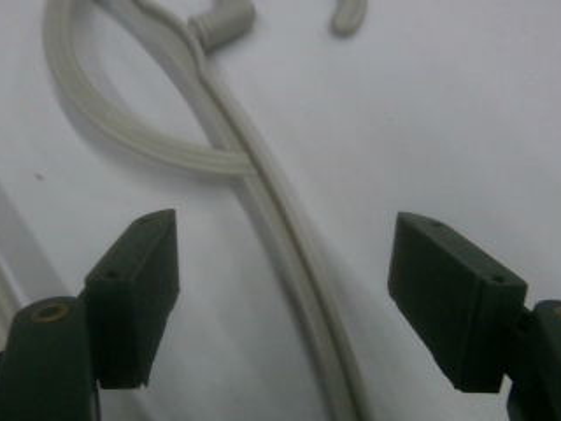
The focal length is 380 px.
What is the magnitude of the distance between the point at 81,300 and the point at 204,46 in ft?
0.377

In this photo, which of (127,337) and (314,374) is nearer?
(127,337)

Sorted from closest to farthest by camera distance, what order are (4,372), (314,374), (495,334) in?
1. (4,372)
2. (495,334)
3. (314,374)

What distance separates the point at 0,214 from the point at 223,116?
8.5cm

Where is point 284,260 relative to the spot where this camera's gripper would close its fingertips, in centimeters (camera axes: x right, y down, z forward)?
(0.2, 1.0, 1.5)

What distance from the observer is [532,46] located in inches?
6.62

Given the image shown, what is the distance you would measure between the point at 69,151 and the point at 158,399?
0.300 ft

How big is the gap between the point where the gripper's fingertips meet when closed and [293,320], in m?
0.030

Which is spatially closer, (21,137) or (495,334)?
(495,334)

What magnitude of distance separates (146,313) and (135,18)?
137 millimetres

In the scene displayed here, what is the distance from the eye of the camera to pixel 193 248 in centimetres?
12.6

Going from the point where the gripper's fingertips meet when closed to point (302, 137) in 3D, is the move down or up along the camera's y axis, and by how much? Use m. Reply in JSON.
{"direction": "up", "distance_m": 0.034}

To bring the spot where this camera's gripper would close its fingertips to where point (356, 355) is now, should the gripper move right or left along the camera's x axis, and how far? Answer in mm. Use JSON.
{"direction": "right", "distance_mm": 23}

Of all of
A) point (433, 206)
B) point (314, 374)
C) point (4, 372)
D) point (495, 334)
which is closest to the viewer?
point (4, 372)

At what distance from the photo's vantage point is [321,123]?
146 mm

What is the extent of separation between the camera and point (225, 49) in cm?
15.5

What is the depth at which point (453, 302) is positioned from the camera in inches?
2.94

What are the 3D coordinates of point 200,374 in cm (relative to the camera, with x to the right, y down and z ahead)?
(-2.4, 4.9, 11.3)

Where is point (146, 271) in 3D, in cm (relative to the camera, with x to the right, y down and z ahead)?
(-2.6, 1.2, 7.1)

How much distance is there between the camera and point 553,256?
135mm

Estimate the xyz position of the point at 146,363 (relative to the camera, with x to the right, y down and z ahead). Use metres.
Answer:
(-0.025, 0.028, 0.069)

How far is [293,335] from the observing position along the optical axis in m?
0.120

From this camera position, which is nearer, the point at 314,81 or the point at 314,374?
the point at 314,374

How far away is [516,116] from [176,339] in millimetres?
150

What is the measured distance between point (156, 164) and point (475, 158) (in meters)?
0.117

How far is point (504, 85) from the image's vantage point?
0.160 meters

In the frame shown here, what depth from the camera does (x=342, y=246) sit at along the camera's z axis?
0.130 m
